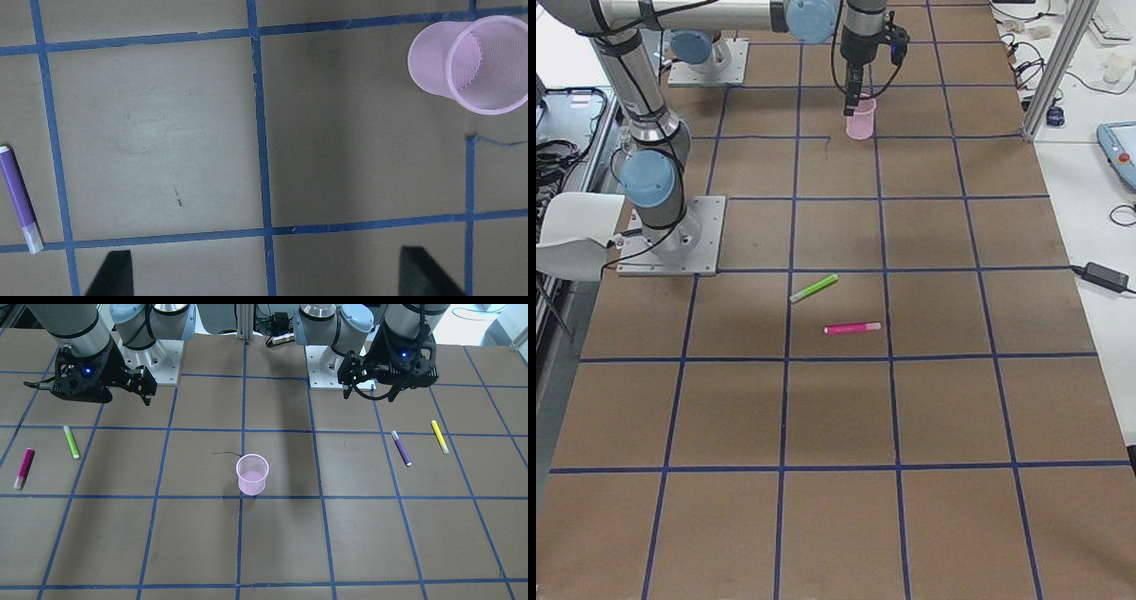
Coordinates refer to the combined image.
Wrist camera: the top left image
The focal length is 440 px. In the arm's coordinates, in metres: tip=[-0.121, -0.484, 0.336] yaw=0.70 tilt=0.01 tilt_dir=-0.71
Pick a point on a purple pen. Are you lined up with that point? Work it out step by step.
Purple pen: pixel (18, 197)
Going straight down, the gripper lands at: (242, 115)
Offset right in the image ~ -0.263 m
Offset up in the image ~ -0.091 m
Image right, in the arm's axes = (cos(yaw), sin(yaw)) = (cos(0.70), sin(0.70)) = (0.765, 0.644)
Image up, in the arm's axes = (-sin(yaw), cos(yaw)) = (-0.644, 0.765)
Move = offset right * image right + offset up * image up = -0.263 * (0.765, 0.644) + (-0.091) * (-0.644, 0.765) = (-0.143, -0.239) m
New position = tip + move = (-0.121, -0.484) + (-0.143, -0.239) = (-0.264, -0.723) m
Length of the move = sqrt((-0.143)**2 + (-0.239)**2) = 0.279 m
Lined up (within 0.02 m)? 0.279 >= 0.02, so no
